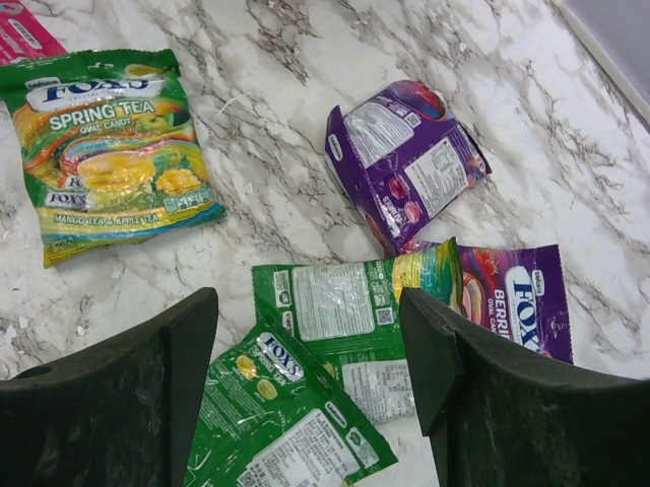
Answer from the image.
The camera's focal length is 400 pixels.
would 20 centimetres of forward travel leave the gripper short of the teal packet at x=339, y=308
no
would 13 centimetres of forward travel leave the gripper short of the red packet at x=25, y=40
yes
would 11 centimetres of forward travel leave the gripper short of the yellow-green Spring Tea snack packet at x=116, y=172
yes
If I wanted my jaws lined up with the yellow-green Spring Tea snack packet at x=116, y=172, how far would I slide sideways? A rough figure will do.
The off-center distance of the yellow-green Spring Tea snack packet at x=116, y=172 from the gripper centerline is 14 centimetres left.
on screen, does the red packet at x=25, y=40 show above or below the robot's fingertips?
In the shot, the red packet at x=25, y=40 is above the robot's fingertips.
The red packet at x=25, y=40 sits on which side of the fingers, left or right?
With respect to the fingers, the red packet at x=25, y=40 is located on the left.
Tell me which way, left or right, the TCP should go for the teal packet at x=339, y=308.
To line up with the teal packet at x=339, y=308, the gripper must shift right.
